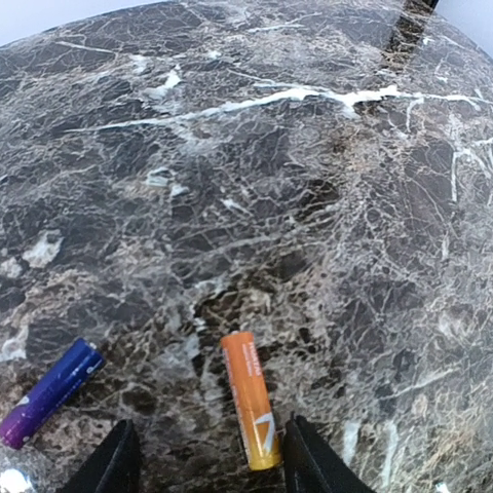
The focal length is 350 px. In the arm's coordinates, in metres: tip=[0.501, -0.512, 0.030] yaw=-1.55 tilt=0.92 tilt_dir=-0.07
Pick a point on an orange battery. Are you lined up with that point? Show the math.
Orange battery: pixel (240, 356)
Where the gripper would land if lowered vertically: (209, 433)
Offset right in the image: about 0.008 m
Offset up in the image: about 0.023 m
Image right, in the arm's axes = (cos(yaw), sin(yaw)) = (cos(-1.55), sin(-1.55)) = (0.021, -1.000)
Image up, in the arm's axes = (-sin(yaw), cos(yaw)) = (1.000, 0.021)
Move = offset right * image right + offset up * image up = 0.008 * (0.021, -1.000) + 0.023 * (1.000, 0.021) = (0.023, -0.008) m
Target = tip + move = (0.501, -0.512) + (0.023, -0.008) = (0.524, -0.520) m
Distance to move = sqrt(0.023^2 + (-0.008)^2) = 0.024 m
Lined up (within 0.02 m)? 0.024 >= 0.02, so no
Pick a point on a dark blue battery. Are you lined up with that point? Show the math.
Dark blue battery: pixel (81, 359)
Where the gripper would land if lowered vertically: (209, 433)
Offset right in the image: about -0.039 m
Offset up in the image: about 0.021 m
Image right, in the arm's axes = (cos(yaw), sin(yaw)) = (cos(-1.55), sin(-1.55)) = (0.021, -1.000)
Image up, in the arm's axes = (-sin(yaw), cos(yaw)) = (1.000, 0.021)
Move = offset right * image right + offset up * image up = -0.039 * (0.021, -1.000) + 0.021 * (1.000, 0.021) = (0.020, 0.039) m
Target = tip + move = (0.501, -0.512) + (0.020, 0.039) = (0.521, -0.473) m
Distance to move = sqrt(0.020^2 + 0.039^2) = 0.044 m
Lined up (within 0.02 m)? 0.044 >= 0.02, so no
